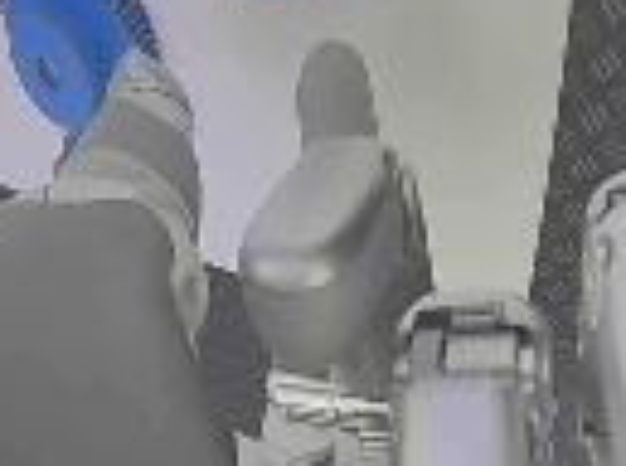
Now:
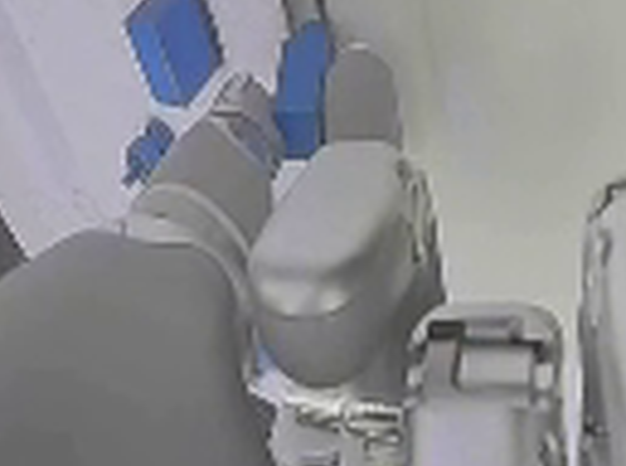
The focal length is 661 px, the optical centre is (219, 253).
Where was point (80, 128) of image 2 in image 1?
out of view
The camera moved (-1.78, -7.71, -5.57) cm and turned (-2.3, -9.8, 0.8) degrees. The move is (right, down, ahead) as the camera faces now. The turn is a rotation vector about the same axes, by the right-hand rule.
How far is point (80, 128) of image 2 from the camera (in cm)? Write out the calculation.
Same point in image 1: out of view, so can't triangulate
Estimated depth ~ 26.6 cm
